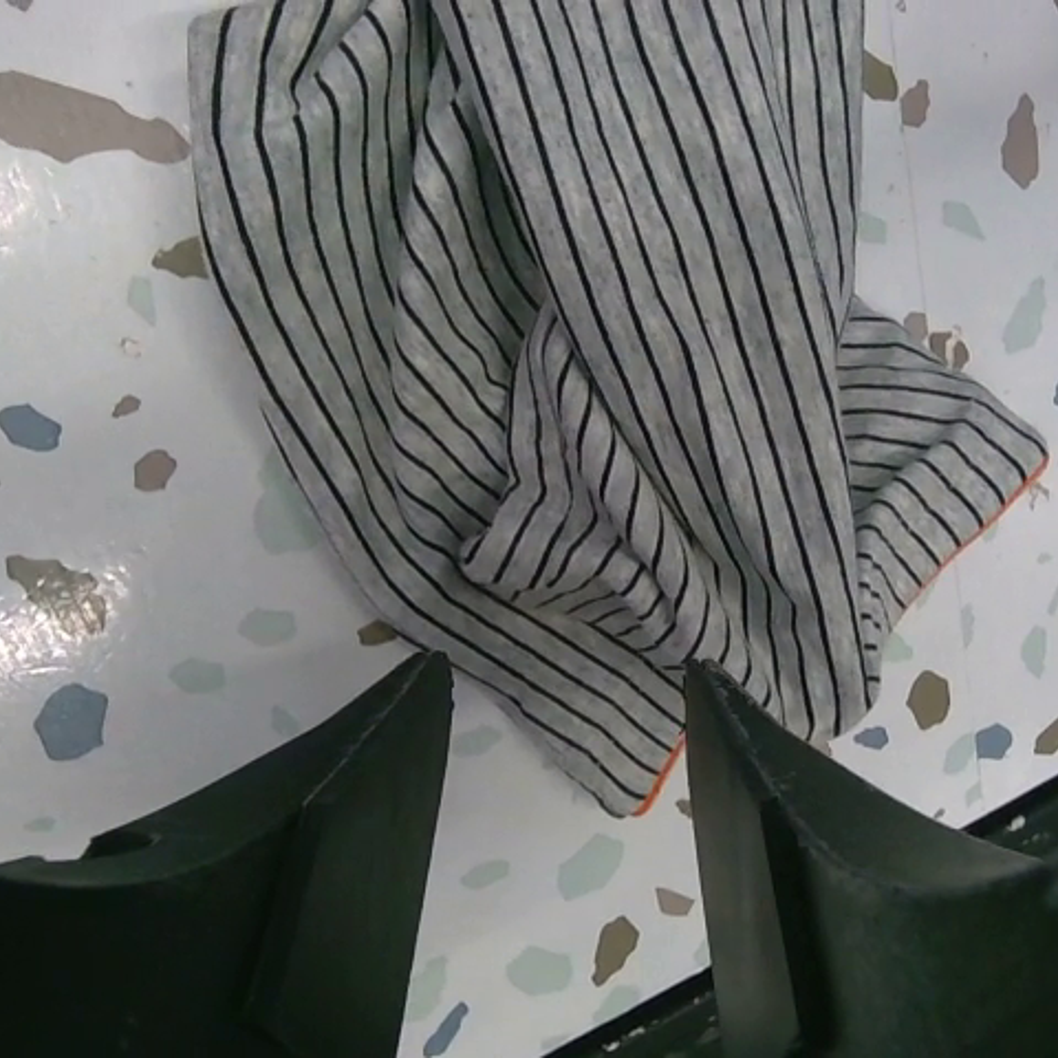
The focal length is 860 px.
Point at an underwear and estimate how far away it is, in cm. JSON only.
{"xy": [622, 375], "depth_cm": 15.1}
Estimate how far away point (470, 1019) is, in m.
0.213
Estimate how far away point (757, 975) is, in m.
0.077
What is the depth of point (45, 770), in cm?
16.4
